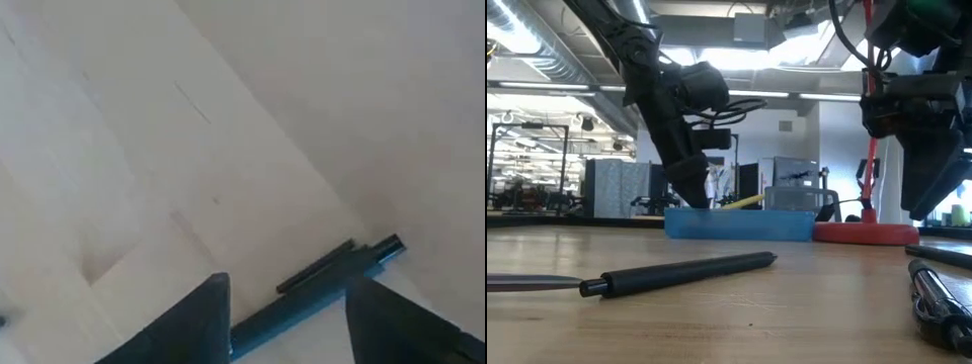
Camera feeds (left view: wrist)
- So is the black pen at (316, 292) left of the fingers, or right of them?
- I'm going with right.
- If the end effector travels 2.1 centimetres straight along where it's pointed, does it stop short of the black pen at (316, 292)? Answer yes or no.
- yes
